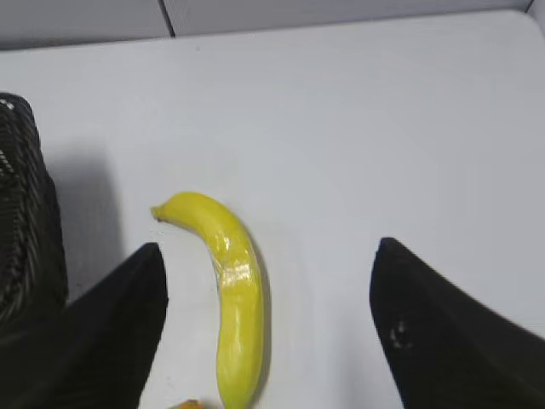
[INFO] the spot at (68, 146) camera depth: 0.420 metres.
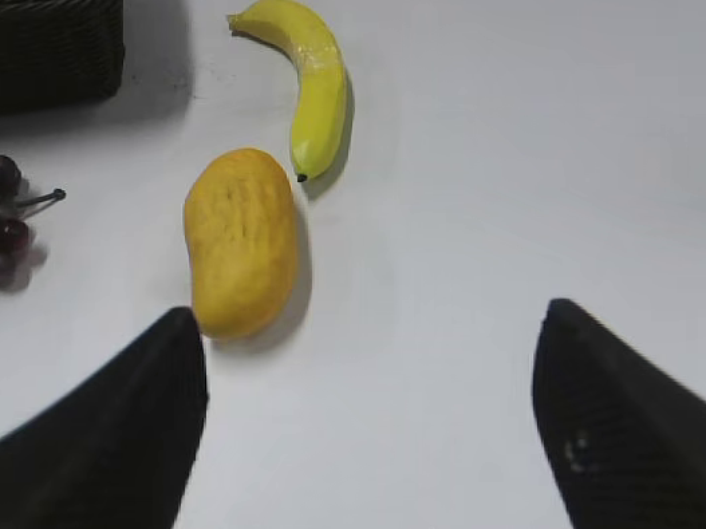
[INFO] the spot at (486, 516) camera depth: 0.314 metres.
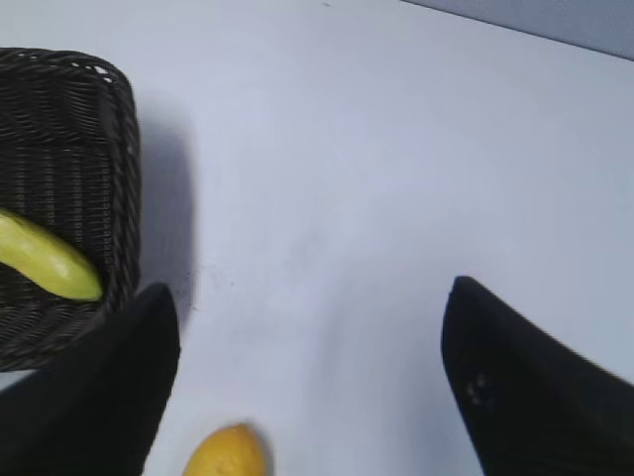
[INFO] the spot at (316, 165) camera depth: 0.406 metres.
